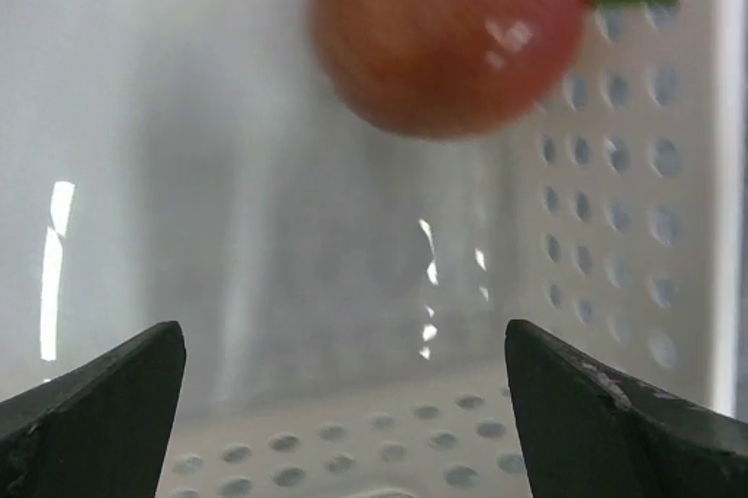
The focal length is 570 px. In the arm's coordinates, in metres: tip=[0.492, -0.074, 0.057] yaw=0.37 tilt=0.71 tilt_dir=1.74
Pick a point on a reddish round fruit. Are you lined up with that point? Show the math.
Reddish round fruit: pixel (450, 21)
Going straight down, the gripper lands at: (323, 297)
Gap right in the picture ≈ 0.021 m
Gap up in the picture ≈ 0.072 m
Picture right, in the arm's axes = (cos(yaw), sin(yaw)) = (cos(0.37), sin(0.37)) = (0.932, 0.362)
Picture up, in the arm's axes = (-sin(yaw), cos(yaw)) = (-0.362, 0.932)
Move = gap right × picture right + gap up × picture up = 0.021 × (0.932, 0.362) + 0.072 × (-0.362, 0.932) = (-0.006, 0.075) m
New position = tip + move = (0.492, -0.074) + (-0.006, 0.075) = (0.486, 0.001) m
Length of the move = √((-0.006)² + 0.075²) = 0.075 m
Lined up (within 0.02 m)? 0.075 ≥ 0.02, so no
